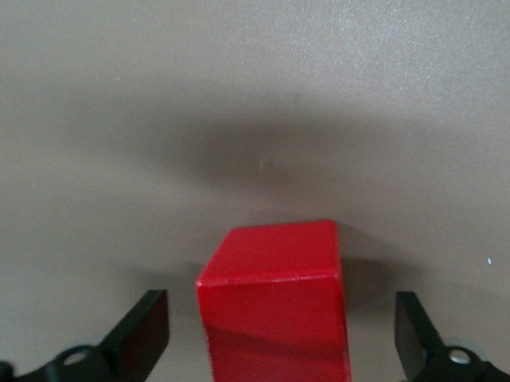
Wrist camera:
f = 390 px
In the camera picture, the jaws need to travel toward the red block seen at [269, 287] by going up.
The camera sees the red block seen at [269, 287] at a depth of 12.8 centimetres.
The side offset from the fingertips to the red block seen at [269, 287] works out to 0.2 centimetres to the left.
